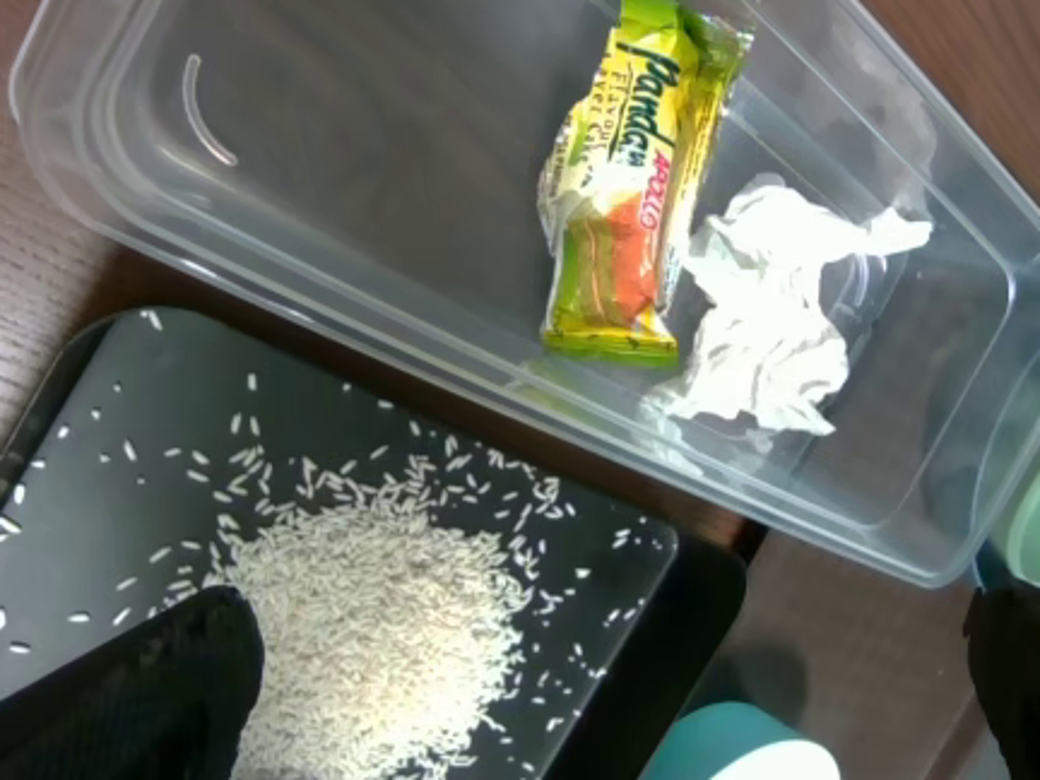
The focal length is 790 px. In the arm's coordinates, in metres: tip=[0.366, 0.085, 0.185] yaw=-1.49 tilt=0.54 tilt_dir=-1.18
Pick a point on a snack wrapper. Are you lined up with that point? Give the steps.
Snack wrapper: pixel (627, 164)
Spot straight below the gripper: (320, 303)
Error right in the picture: about 0.092 m
Error up in the picture: about 0.043 m
Picture right, in the arm's axes = (cos(yaw), sin(yaw)) = (cos(-1.49), sin(-1.49)) = (0.081, -0.997)
Picture up, in the arm's axes = (-sin(yaw), cos(yaw)) = (0.997, 0.081)
Move = error right * picture right + error up * picture up = 0.092 * (0.081, -0.997) + 0.043 * (0.997, 0.081) = (0.050, -0.088) m
New position = tip + move = (0.366, 0.085) + (0.050, -0.088) = (0.416, -0.003) m
Distance to move = sqrt(0.050^2 + (-0.088)^2) = 0.101 m
Lined up (within 0.02 m)? 0.101 >= 0.02, so no
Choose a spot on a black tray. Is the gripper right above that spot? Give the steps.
Black tray: pixel (145, 386)
Spot straight below the gripper: (320, 303)
Error right in the picture: about -0.052 m
Error up in the picture: about -0.022 m
Picture right, in the arm's axes = (cos(yaw), sin(yaw)) = (cos(-1.49), sin(-1.49)) = (0.081, -0.997)
Picture up, in the arm's axes = (-sin(yaw), cos(yaw)) = (0.997, 0.081)
Move = error right * picture right + error up * picture up = -0.052 * (0.081, -0.997) + (-0.022) * (0.997, 0.081) = (-0.026, 0.050) m
New position = tip + move = (0.366, 0.085) + (-0.026, 0.050) = (0.340, 0.135) m
Distance to move = sqrt((-0.026)^2 + 0.050^2) = 0.056 m
Lined up (within 0.02 m)? 0.056 >= 0.02, so no
